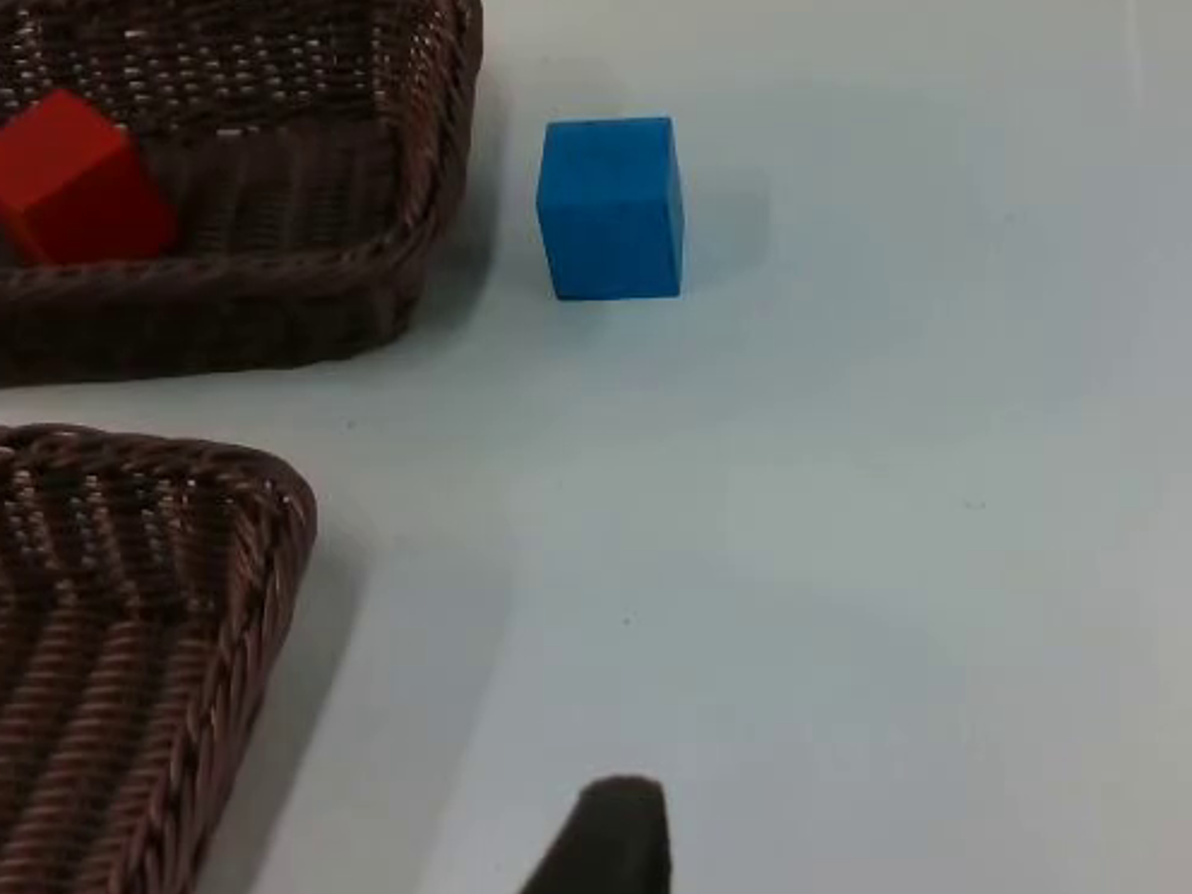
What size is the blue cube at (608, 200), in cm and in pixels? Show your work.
Physical span: about 6.7 cm
Edges: (605, 120), (613, 297)
Span in pixels = sqrt((613 - 605)^2 + (297 - 120)^2) = 177 px
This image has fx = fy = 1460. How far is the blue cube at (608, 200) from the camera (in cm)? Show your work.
Depth = focal length * physical span / span in pixels = 1460 * 6.7 / 177 = 55.3 cm
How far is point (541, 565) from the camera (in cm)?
48.9
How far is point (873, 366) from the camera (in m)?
0.54
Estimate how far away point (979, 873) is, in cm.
40.9
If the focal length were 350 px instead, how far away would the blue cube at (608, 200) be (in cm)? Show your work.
Depth = focal length * physical span / span in pixels = 350 * 6.7 / 177 = 13.2 cm
